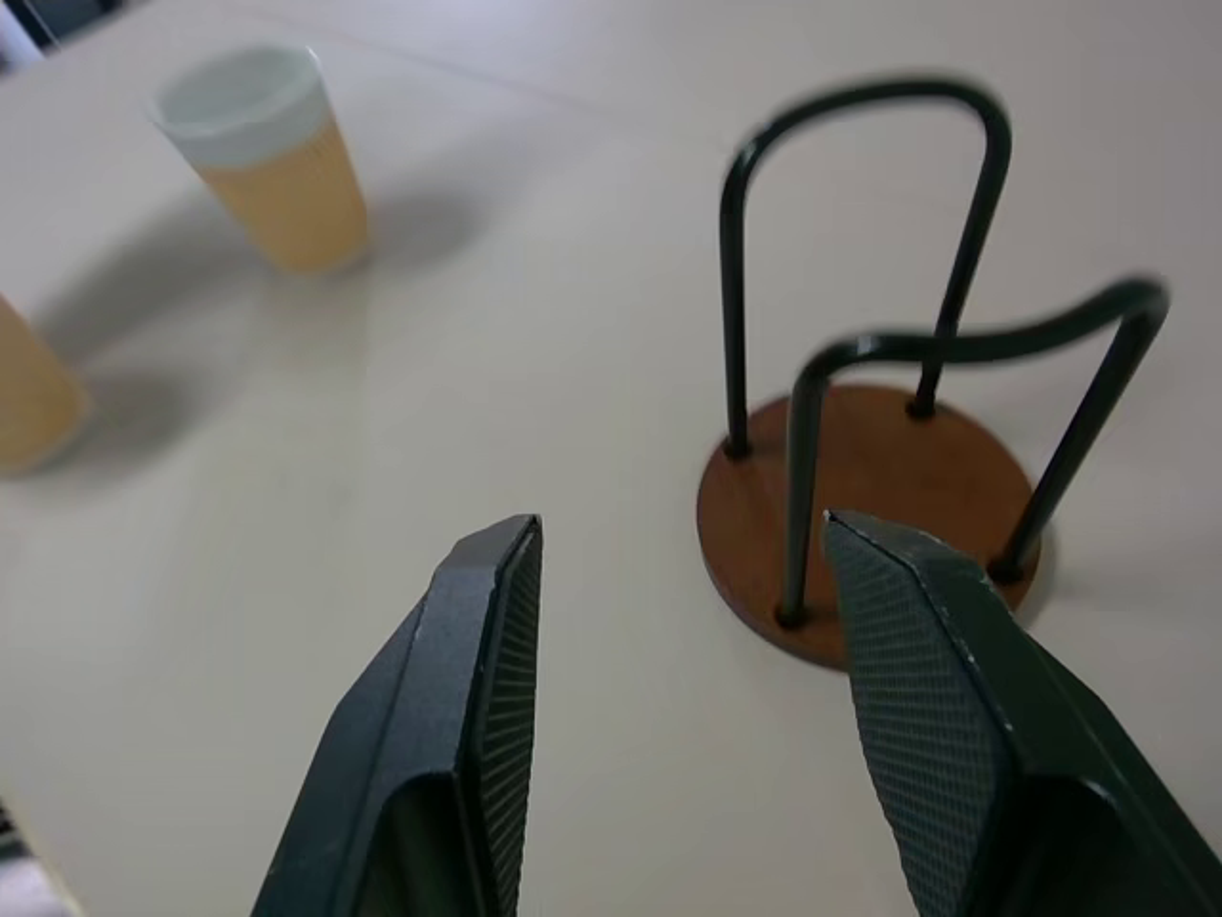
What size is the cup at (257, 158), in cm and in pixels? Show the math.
Actual size ≈ 10.2 cm
Opposite edges: (224, 56), (295, 272)
Apparent size = √((295 − 224)² + (272 − 56)²) = 227 px
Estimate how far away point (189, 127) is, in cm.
30.9
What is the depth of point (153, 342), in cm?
36.1
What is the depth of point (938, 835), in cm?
7.0
